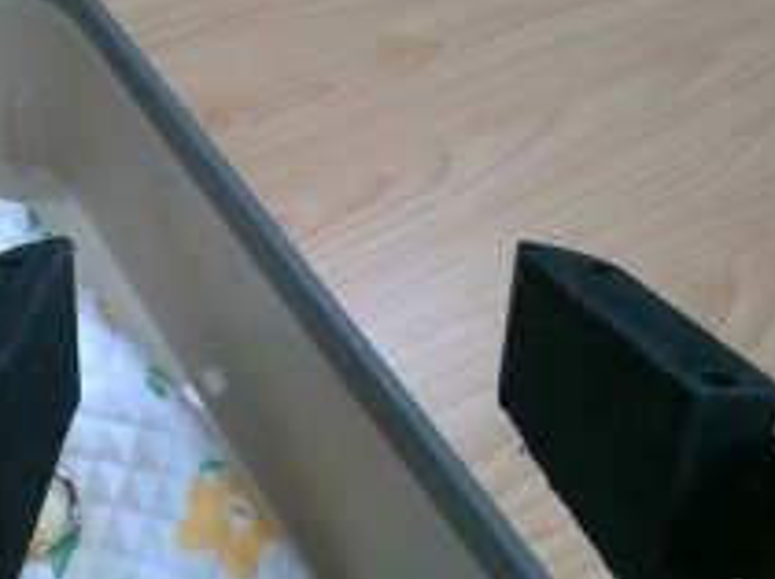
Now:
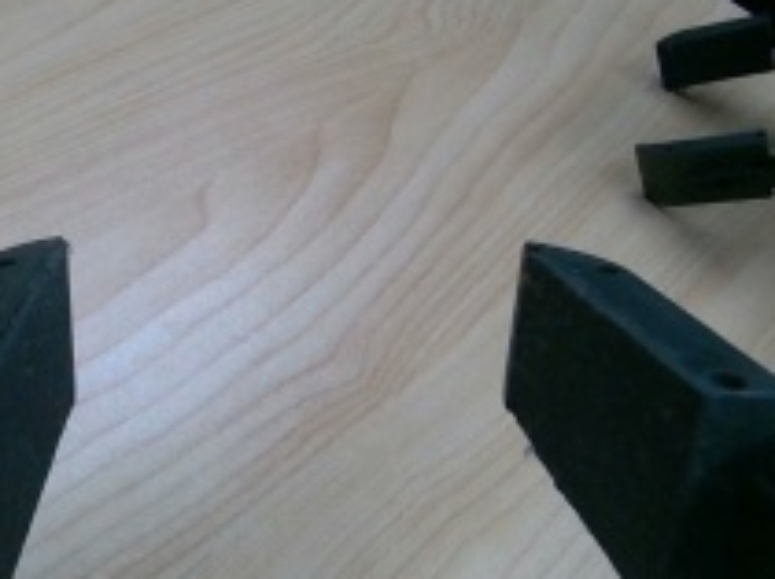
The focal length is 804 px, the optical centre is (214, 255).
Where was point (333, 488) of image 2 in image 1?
out of view
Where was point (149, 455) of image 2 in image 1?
hidden
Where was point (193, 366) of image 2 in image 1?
hidden
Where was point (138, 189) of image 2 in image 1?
hidden
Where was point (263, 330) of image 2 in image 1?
hidden
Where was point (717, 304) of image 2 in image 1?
out of view
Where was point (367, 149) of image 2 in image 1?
out of view
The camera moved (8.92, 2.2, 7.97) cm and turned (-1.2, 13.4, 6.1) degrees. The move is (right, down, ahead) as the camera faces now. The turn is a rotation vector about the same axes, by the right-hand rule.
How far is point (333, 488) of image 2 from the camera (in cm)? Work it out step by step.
Match in image 1: out of view, so can't triangulate
Depth by eye ≈ 19.5 cm
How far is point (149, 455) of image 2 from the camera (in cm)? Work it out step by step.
Match in image 1: hidden, so can't triangulate
Depth by eye ≈ 19.0 cm
